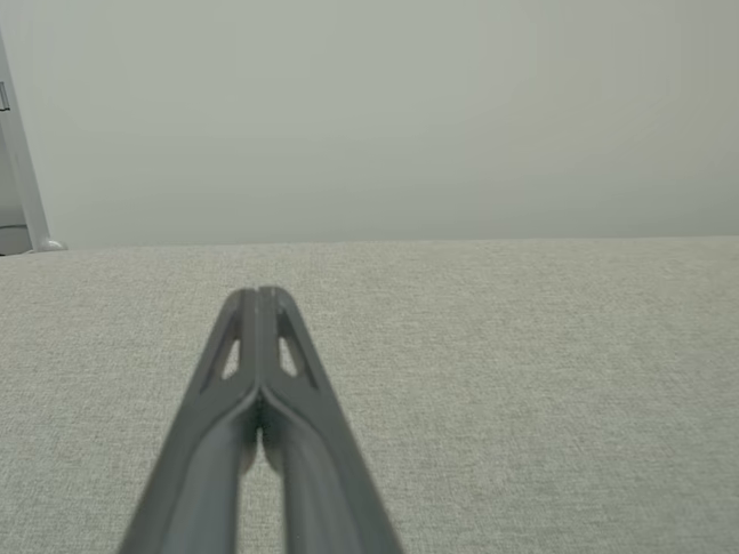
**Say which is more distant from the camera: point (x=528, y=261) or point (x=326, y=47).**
point (x=326, y=47)

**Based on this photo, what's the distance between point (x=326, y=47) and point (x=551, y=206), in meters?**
about 0.329 m

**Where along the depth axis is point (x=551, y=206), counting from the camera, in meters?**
about 0.729 m

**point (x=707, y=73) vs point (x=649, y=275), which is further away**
point (x=707, y=73)

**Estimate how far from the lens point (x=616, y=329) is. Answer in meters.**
about 0.377 m

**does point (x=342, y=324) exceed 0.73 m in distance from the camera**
nope

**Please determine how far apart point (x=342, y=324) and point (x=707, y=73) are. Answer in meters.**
about 0.536 m

